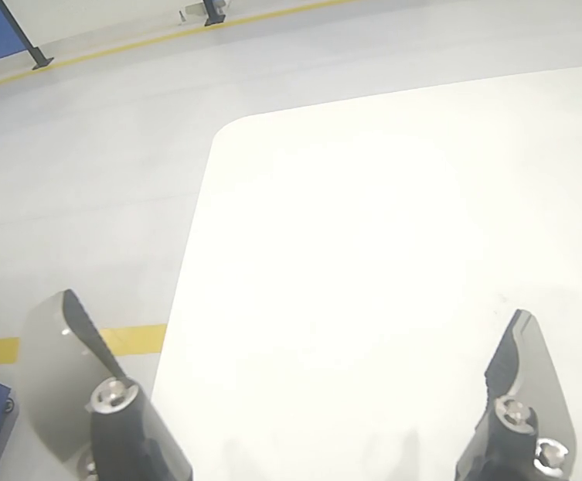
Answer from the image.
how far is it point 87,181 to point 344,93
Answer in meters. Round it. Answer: 1.3 metres
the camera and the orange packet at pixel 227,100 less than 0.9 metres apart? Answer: not visible
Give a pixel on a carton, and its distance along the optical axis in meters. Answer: not visible
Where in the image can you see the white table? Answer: 381,196
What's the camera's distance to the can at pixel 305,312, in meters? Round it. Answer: can not found
